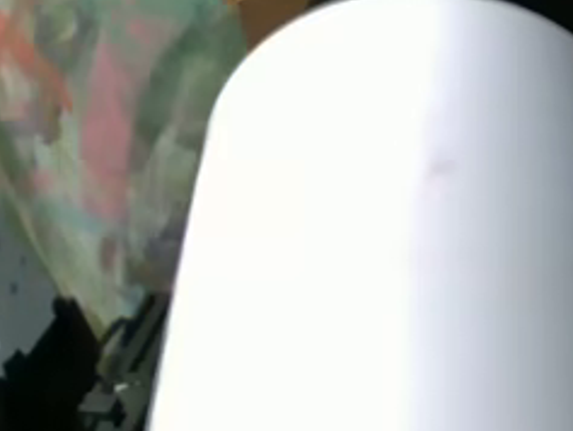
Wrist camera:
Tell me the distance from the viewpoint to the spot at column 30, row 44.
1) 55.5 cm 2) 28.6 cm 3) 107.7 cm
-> 3)
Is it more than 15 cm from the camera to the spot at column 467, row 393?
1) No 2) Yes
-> 1)
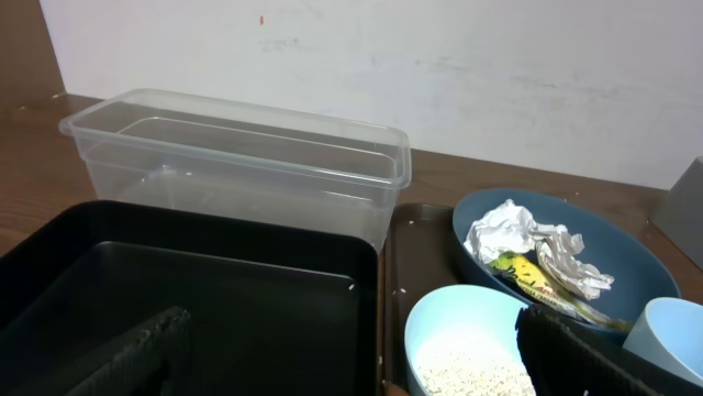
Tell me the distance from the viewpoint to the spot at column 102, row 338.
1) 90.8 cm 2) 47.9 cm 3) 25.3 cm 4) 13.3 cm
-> 3)
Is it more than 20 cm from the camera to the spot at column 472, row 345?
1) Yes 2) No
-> 1)
